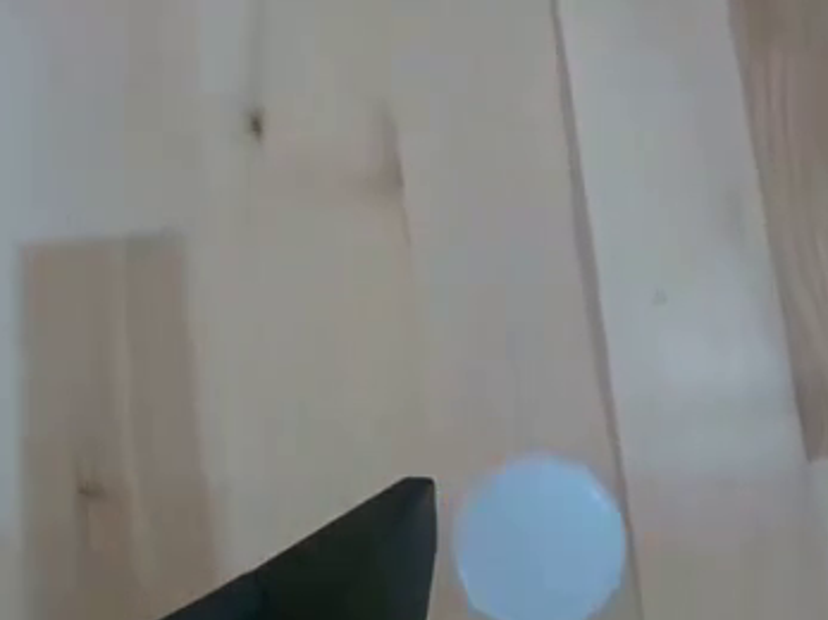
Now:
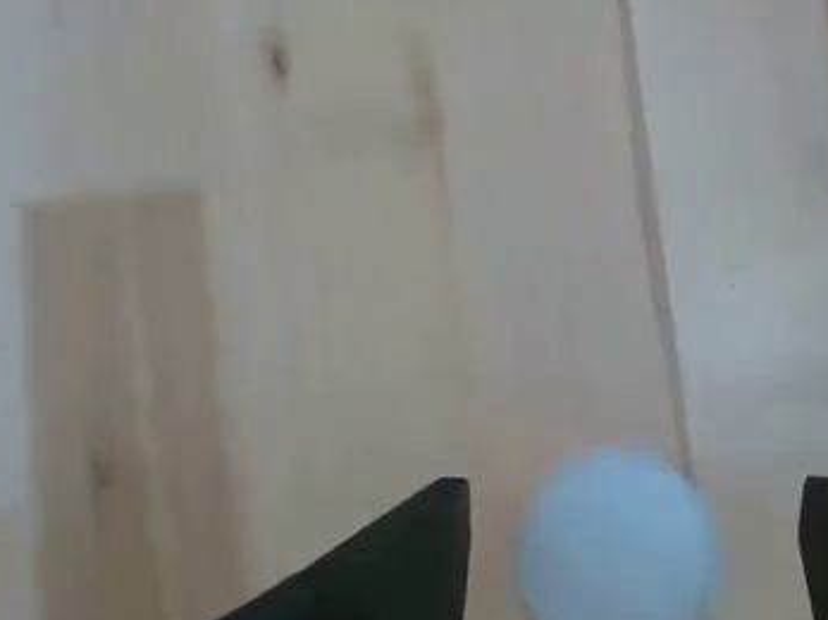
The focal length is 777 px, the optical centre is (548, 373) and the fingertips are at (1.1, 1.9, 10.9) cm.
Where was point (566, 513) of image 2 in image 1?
[499, 514]
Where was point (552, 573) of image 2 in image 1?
[485, 557]
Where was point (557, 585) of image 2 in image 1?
[489, 567]
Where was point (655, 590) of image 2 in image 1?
[572, 571]
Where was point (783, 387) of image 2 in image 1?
[705, 407]
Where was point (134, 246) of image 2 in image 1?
[121, 285]
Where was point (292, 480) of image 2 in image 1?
[263, 496]
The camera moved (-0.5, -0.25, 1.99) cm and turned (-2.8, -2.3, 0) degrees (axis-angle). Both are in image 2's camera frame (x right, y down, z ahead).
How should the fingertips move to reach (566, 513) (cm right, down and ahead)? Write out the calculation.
Match in image 1: (499, 514)
Lens distortion: small
Corrected for the turn = (499, 514) rotated by (2.8, 2.3, 0) degrees = (531, 475)
Disparity in y = 475 - 513 = -38 px
Pixels from centre = 475 - 373 = 102 px
Depth = (focal length * move down - pixels from centre * move ahead) / disparity = (777 * (-0.25) - 102 * 1.99) / (-38) = (-194.25 - 202.98) / (-38) = -397.23 / (-38) = 10.5 cm
Right of the camera = (x - centre x) * depth / focal length = (566 - 548) * 10.5 / 777 = 0.2 cm
Down from the camera = (y - centre y) * depth / focal length = (513 - 373) * 10.5 / 777 = 1.9 cm
From the fingertips = (right, down, depth) - fingertips = (0.2, 1.9, 10.5) - (1.1, 1.9, 10.9) = (-0.9, 0.0, -0.4) cm
If I closed now, would that point be between the fingertips? yes
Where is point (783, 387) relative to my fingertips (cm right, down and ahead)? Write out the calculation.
Match in image 1: (705, 407)
Lens distortion: small
Corrected for the turn = (705, 407) rotated by (2.8, 2.3, 0) degrees = (738, 369)
Disparity in x = 738 - 783 = -45 px
Pixels from centre = 738 - 548 = 190 px
Depth = (focal length * move right - pixels from centre * move ahead) / disparity = (777 * (-0.5) - 190 * 1.99) / (-45) = (-388.5 - 378.1) / (-45) = -766.6 / (-45) = 17.0 cm
Right of the camera = (x - centre x) * depth / focal length = (783 - 548) * 17.0 / 777 = 5.1 cm
Down from the camera = (y - centre y) * depth / focal length = (387 - 373) * 17.0 / 777 = 0.3 cm
From the fingertips = (right, down, depth) - fingertips = (5.1, 0.3, 17.0) - (1.1, 1.9, 10.9) = (4.0, -1.6, 6.1) cm
If I closed now, would that point be between the fingertips? no
